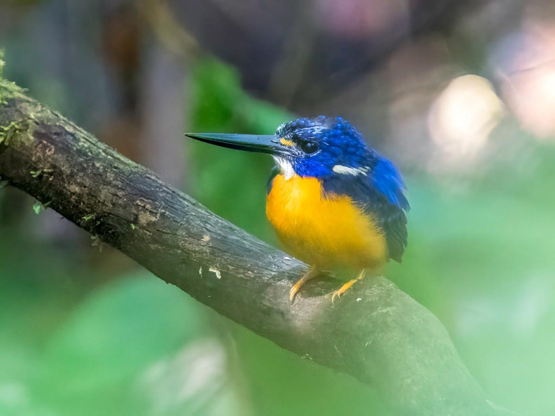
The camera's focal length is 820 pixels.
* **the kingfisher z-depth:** 270 millimeters
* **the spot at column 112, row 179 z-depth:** 275 millimeters
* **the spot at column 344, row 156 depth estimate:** 280 millimeters
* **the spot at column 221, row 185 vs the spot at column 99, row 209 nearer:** the spot at column 99, row 209
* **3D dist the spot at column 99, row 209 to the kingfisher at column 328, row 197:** 76 millimeters
